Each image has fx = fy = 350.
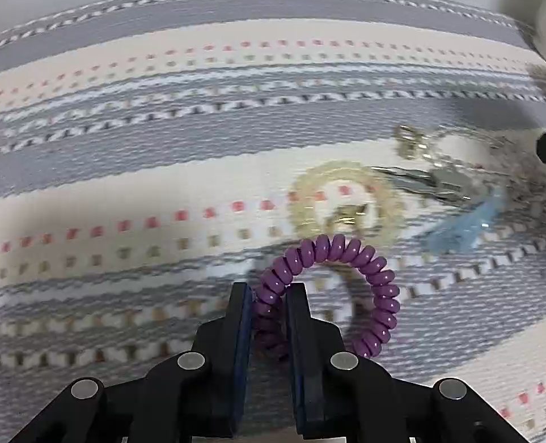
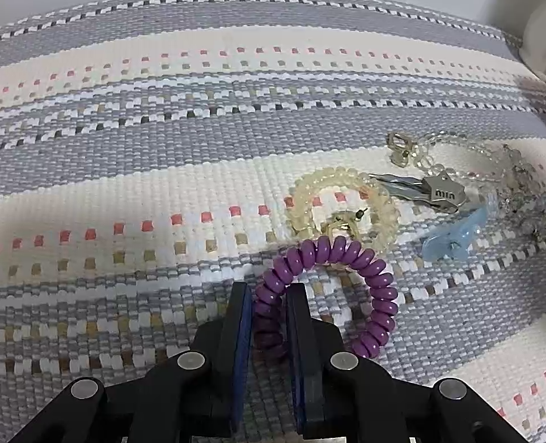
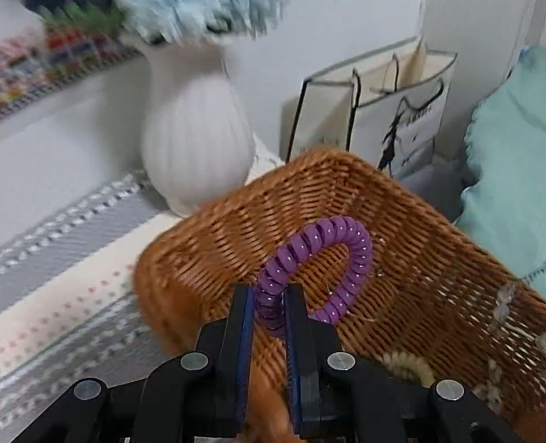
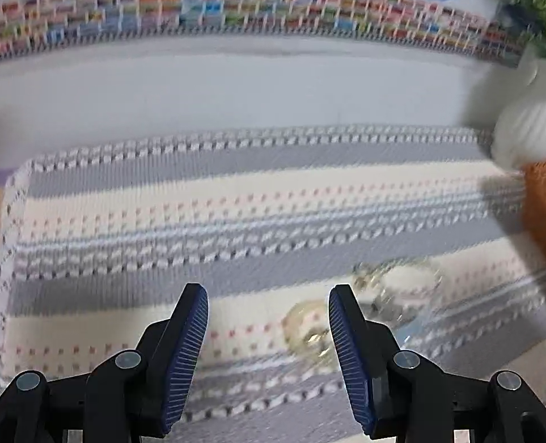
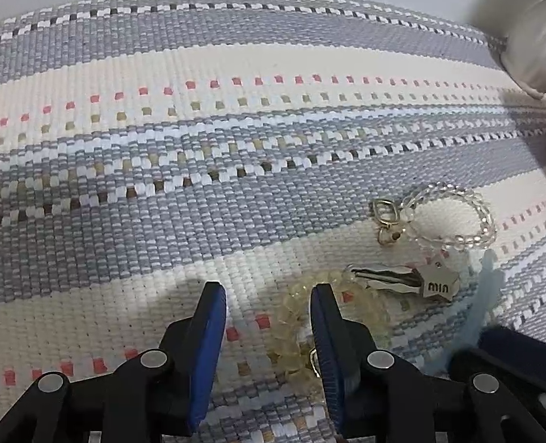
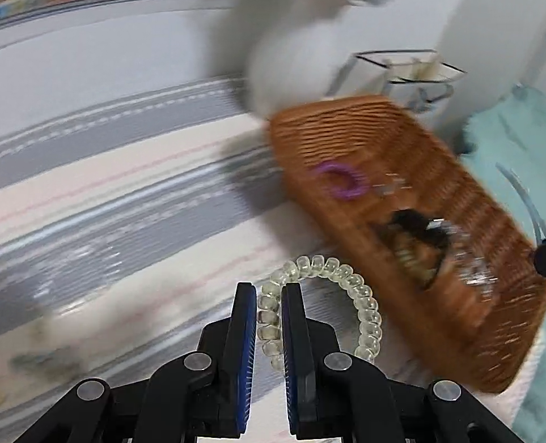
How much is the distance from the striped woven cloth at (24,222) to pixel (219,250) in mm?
Around 168 millimetres.
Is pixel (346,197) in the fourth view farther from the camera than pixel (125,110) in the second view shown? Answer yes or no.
Yes.
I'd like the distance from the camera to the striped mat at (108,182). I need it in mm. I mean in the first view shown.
Around 157 millimetres.
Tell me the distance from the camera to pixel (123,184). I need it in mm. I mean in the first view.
Around 157 millimetres.
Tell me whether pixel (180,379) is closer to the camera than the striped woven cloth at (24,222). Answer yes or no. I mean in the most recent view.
Yes.
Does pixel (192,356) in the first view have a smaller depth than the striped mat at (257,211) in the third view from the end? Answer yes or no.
Yes.
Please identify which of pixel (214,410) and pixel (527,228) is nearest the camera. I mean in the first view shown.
Pixel (214,410).
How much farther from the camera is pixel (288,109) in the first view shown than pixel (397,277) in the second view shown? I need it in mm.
45 millimetres.
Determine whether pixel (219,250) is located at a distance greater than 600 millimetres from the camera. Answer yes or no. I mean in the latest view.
No.
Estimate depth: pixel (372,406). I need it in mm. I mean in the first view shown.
Around 63 millimetres.
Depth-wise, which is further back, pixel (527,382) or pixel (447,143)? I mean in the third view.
Pixel (447,143).
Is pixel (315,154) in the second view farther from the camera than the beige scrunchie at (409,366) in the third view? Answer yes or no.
No.
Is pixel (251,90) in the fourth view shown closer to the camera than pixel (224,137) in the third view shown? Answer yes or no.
No.
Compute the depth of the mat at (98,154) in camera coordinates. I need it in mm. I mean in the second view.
Around 161 millimetres.
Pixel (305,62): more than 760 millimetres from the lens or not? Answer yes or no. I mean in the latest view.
No.
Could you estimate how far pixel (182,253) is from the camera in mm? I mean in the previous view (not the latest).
Around 137 millimetres.
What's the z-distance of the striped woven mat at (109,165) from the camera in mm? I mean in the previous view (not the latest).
Around 143 millimetres.
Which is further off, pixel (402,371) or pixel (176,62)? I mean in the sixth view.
Pixel (176,62).
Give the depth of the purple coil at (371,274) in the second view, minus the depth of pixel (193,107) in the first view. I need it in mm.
-56 millimetres.
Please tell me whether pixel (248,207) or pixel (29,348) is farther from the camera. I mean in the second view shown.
Pixel (248,207).
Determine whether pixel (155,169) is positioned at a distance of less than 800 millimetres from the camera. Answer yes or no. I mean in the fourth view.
Yes.
